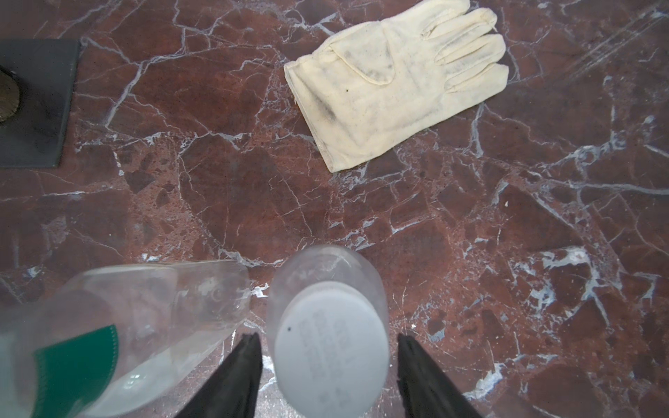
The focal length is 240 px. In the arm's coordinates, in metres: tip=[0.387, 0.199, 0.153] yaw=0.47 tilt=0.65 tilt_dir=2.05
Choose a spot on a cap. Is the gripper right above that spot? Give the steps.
Cap: pixel (331, 361)
Going straight down, the gripper lands at: (328, 345)
Offset right in the image ≈ 0.001 m
Offset up in the image ≈ 0.000 m
Image right, in the arm's axes = (cos(yaw), sin(yaw)) = (cos(0.47), sin(0.47)) = (0.892, 0.453)
Image up, in the arm's axes = (-sin(yaw), cos(yaw)) = (-0.453, 0.892)
Move = offset right × image right + offset up × image up = 0.001 × (0.892, 0.453) + 0.000 × (-0.453, 0.892) = (0.001, 0.000) m
Goal = tip + move = (0.387, 0.199) + (0.001, 0.000) = (0.388, 0.199) m
Distance to move = √(0.001² + 0.000²) = 0.001 m
Lined up (within 0.02 m)? 0.001 < 0.02, so yes
